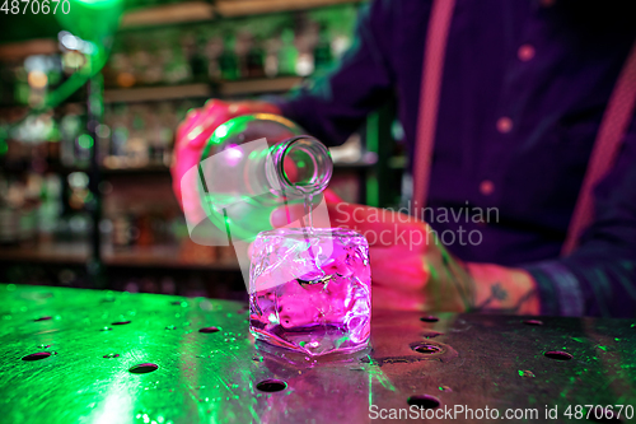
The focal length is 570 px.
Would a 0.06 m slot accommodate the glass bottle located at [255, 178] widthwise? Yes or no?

No.

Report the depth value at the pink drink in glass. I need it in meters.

About 0.348 m.

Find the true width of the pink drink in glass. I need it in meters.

About 0.087 m.

